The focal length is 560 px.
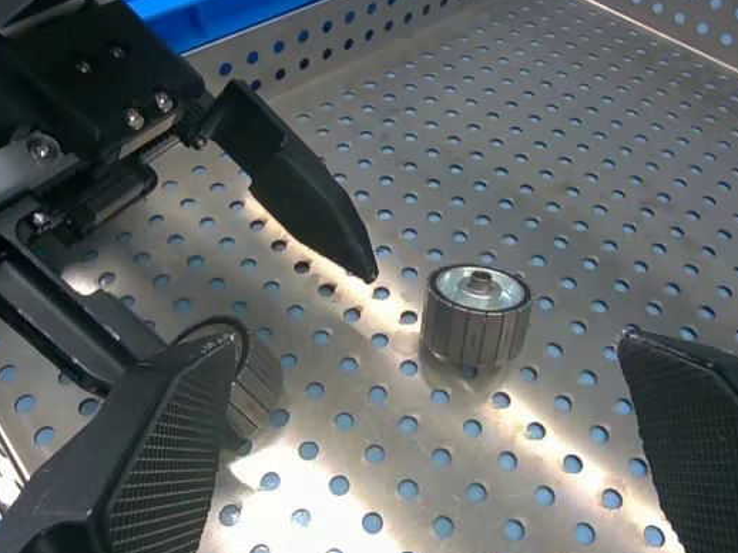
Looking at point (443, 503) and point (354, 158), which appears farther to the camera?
point (354, 158)

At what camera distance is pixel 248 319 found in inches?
8.57

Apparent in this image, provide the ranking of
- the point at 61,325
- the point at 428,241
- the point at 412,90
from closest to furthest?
the point at 61,325 < the point at 428,241 < the point at 412,90

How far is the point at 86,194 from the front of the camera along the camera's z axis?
14.5 cm

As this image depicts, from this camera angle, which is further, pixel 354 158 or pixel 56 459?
pixel 354 158

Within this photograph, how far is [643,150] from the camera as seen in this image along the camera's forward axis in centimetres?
30.6

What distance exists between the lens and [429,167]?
0.284m

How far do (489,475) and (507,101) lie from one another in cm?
21.8

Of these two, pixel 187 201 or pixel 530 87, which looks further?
pixel 530 87

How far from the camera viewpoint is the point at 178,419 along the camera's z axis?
0.074 metres

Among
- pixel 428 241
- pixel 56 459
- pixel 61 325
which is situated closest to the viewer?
pixel 56 459

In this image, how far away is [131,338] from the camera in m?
0.130

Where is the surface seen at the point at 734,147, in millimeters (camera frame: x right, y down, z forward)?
(202, -71, 311)

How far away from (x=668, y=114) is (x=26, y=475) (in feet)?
1.184

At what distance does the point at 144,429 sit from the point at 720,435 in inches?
2.90

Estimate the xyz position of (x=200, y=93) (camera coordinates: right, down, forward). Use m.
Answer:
(-0.048, -0.051, 0.157)

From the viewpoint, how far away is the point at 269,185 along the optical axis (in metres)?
0.195

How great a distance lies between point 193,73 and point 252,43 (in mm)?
143

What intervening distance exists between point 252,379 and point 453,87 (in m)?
0.220

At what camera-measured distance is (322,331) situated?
21.8 centimetres

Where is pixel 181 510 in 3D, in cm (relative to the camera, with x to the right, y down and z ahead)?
(-2.5, 3.2, 7.4)

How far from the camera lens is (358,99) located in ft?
1.038

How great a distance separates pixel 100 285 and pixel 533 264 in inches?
7.27
